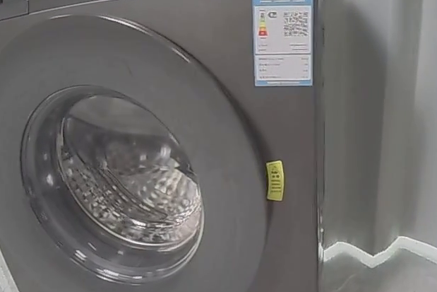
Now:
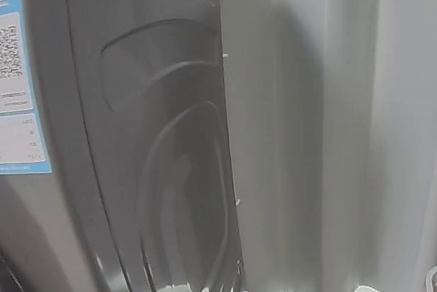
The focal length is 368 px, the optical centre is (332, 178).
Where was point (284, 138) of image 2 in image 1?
[349, 111]
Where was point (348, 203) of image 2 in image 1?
[396, 163]
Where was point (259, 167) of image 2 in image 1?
[330, 133]
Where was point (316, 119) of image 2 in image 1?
[378, 96]
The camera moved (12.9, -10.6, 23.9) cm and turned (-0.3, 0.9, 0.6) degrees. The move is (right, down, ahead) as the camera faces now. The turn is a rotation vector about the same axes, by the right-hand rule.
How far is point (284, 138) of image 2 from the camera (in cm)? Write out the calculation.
Match in image 1: (349, 111)
Lens distortion: small
With the camera's turn undone = (349, 111) rotated by (0.3, -0.9, -0.6) degrees = (343, 109)
Disparity in x = 343 - 284 = 59 px
Pixels from centre = 343 - 332 = 11 px
Depth = (focal length * move right - pixels from centre * move ahead) / disparity = (368 * 12.9 - 11 * 23.9) / 59 = (4747.2 - 262.9) / 59 = 4484.3 / 59 = 76.0 cm
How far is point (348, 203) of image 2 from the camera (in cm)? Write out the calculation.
Match in image 1: (396, 163)
Lens distortion: small
With the camera's turn undone = (396, 163) rotated by (0.3, -0.9, -0.6) degrees = (390, 160)
Disparity in y = 160 - 203 = -43 px
Pixels from centre = 160 - 178 = -18 px
Depth = (focal length * move down - pixels from centre * move ahead) / disparity = (368 * (-10.6) - (-18) * 23.9) / (-43) = (-3900.8 - (-430.2)) / (-43) = -3470.6 / (-43) = 80.7 cm
